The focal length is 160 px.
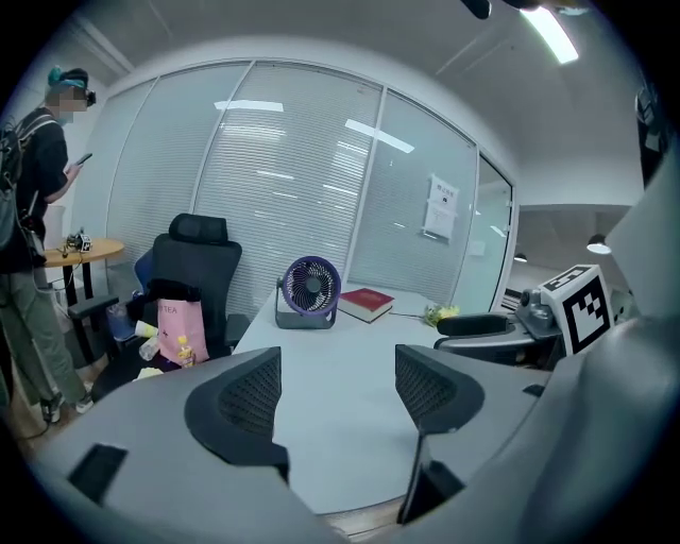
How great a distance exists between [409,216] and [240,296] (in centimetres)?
134.7

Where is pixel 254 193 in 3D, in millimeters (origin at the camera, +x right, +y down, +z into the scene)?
(-541, -491, 884)

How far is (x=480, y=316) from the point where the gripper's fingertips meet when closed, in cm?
20.2

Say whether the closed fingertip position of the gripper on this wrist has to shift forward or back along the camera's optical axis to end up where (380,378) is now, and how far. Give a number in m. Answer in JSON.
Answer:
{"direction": "forward", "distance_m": 0.176}

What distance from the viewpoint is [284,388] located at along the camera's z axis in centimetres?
22.1

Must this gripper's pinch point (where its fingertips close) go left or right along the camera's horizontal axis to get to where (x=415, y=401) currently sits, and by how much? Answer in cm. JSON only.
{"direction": "right", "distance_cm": 3.1}

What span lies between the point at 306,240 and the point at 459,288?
146.2cm

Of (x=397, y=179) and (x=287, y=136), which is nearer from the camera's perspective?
(x=287, y=136)

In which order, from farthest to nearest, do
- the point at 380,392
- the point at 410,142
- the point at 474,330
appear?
the point at 410,142 > the point at 380,392 > the point at 474,330

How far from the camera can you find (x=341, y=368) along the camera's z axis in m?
0.30

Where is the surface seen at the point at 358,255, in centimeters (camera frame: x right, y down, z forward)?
(12.7, -11.2, 110.5)

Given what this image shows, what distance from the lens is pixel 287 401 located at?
0.653 feet

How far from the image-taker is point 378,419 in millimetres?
192

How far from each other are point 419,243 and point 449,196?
0.54 meters

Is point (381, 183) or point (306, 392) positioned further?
point (381, 183)

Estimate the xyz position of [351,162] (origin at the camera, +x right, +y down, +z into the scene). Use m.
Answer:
(0.074, -0.746, 0.966)

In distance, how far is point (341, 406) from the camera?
210mm

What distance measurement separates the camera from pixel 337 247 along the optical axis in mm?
1057

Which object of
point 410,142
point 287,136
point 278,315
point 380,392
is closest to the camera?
point 380,392

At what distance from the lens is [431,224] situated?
1167 millimetres

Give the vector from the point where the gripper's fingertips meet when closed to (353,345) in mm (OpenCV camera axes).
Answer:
(25, 138, 280)

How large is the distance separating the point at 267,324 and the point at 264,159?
3.340 feet

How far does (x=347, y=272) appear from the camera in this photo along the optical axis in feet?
3.58

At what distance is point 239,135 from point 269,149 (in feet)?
0.83

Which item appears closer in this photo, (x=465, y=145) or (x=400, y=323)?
(x=400, y=323)

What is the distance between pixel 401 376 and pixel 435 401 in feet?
0.11

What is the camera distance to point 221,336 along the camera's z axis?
68.9cm
